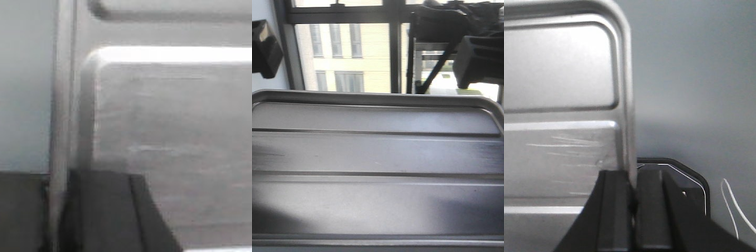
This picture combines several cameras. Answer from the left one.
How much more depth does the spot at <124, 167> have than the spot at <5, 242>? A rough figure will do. That's about 47 mm.
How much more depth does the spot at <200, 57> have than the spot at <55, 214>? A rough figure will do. That's about 24 mm.
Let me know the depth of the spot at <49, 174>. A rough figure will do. About 118 mm.
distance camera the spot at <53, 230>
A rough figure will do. 110 mm.
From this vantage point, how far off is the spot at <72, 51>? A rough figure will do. About 128 mm from the camera.
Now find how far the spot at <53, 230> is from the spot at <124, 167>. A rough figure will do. My estimate is 31 mm.
